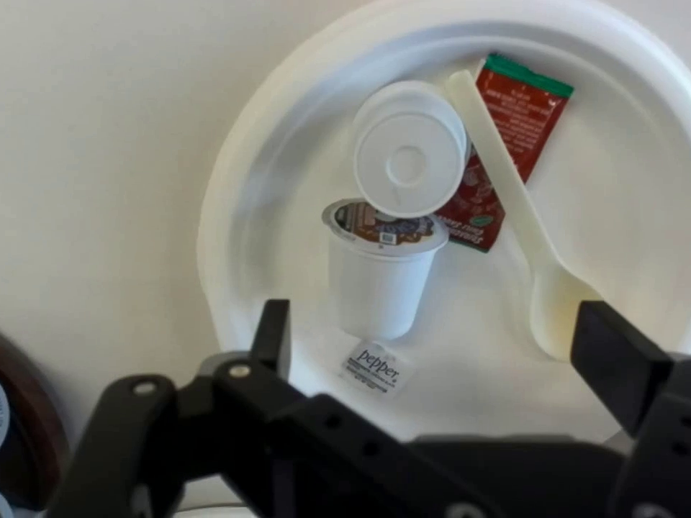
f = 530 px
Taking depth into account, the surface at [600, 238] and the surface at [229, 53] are 17.8 cm apart.
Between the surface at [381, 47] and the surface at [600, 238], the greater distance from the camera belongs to the surface at [600, 238].
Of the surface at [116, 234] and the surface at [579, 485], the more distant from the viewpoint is the surface at [116, 234].
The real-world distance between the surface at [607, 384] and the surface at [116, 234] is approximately 19.9 cm.
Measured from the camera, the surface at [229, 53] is 20.9 cm away.
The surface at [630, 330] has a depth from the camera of 13.5 cm.
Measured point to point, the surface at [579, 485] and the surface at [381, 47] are 16.1 cm apart.
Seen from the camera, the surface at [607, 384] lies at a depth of 14.2 cm.
